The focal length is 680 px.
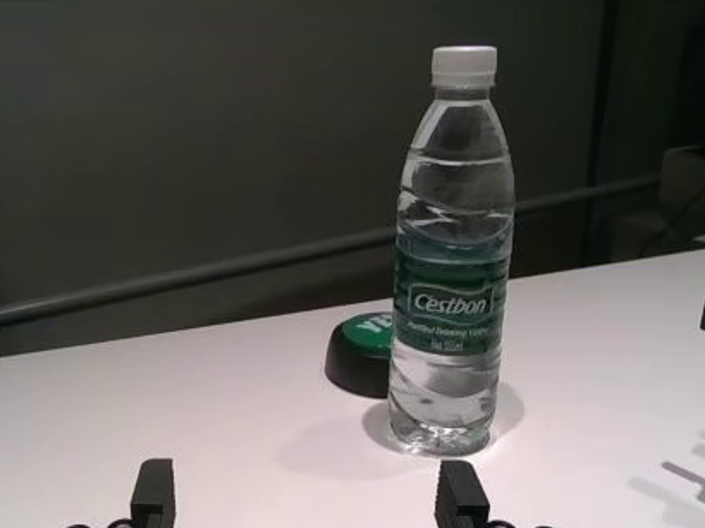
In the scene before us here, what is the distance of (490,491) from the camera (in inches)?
14.40

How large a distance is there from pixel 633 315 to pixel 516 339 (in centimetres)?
11.9

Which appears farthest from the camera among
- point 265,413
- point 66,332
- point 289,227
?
point 289,227

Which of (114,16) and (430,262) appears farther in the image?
(114,16)

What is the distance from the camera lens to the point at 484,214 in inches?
14.20

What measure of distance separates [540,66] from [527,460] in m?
1.034

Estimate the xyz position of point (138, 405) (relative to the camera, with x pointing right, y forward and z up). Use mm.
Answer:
(-141, 429, -93)

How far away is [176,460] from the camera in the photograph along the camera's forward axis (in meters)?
0.377

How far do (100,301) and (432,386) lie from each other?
65.6 cm

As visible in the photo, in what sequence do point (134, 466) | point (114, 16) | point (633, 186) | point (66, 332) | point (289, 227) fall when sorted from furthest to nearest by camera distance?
1. point (633, 186)
2. point (289, 227)
3. point (66, 332)
4. point (114, 16)
5. point (134, 466)

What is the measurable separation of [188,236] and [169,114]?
0.594 ft

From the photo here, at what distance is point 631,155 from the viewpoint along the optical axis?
1.543 m

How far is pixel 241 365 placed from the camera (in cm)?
48.6

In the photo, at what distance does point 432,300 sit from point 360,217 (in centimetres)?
80.0

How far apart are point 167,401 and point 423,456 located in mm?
171

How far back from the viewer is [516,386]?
1.562ft

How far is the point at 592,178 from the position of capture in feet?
4.890

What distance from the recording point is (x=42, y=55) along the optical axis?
2.644 ft

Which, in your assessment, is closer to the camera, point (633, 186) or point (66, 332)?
point (66, 332)

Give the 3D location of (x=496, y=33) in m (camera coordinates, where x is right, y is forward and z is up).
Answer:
(0.241, 1.201, 0.391)

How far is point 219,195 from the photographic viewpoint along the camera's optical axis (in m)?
0.999

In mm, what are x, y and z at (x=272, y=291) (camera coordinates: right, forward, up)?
(-133, 1102, -46)

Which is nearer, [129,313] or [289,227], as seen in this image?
[129,313]
